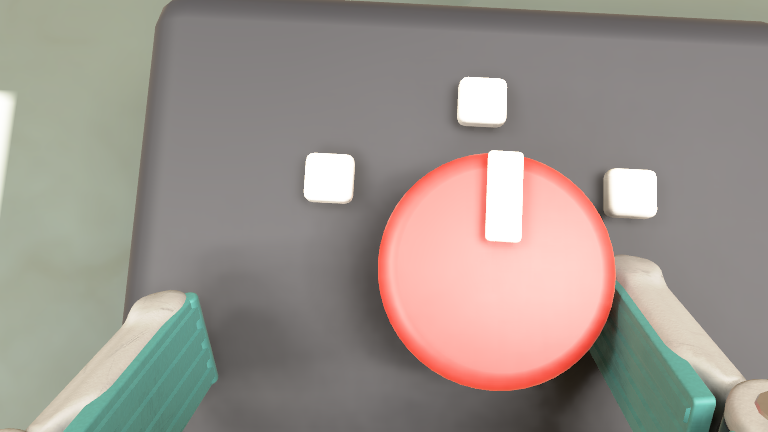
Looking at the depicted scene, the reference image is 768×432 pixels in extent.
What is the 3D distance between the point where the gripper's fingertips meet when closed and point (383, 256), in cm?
2.5

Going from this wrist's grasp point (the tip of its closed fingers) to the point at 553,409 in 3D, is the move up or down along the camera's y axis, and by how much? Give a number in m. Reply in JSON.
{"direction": "down", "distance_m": 0.023}

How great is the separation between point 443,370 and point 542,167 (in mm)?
45

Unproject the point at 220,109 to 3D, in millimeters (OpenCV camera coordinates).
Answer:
(-42, -27, 147)

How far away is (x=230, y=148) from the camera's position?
0.479ft

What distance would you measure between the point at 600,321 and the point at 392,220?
0.148 ft

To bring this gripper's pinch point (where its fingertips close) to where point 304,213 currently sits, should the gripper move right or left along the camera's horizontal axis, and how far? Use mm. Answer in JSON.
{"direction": "left", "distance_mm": 20}

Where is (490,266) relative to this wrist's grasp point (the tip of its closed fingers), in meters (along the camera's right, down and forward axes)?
(0.020, -0.013, -0.022)

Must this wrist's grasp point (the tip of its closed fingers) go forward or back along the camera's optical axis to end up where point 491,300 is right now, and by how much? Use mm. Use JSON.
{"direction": "back", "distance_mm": 23}

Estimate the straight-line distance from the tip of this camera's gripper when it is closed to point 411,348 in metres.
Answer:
0.023

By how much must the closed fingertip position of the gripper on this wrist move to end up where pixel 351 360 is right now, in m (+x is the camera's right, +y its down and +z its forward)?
(-0.008, 0.012, 0.005)

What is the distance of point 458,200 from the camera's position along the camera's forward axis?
0.114 meters

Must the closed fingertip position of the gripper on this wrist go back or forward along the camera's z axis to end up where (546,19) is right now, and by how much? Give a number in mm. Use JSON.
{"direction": "forward", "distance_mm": 18}

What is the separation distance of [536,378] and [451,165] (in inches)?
1.76

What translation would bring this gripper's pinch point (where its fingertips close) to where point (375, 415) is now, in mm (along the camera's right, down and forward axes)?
(-2, 25, 3)

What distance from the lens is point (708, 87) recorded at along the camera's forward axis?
5.86 inches

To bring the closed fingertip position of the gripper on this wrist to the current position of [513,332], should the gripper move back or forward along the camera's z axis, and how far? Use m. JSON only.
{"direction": "back", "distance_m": 0.024}

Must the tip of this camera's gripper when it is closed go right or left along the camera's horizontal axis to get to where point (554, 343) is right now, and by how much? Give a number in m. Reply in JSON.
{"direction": "right", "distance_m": 0.032}

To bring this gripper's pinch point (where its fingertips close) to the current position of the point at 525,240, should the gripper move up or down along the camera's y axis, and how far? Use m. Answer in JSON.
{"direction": "up", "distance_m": 0.018}

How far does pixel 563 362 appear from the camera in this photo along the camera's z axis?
11.0 centimetres
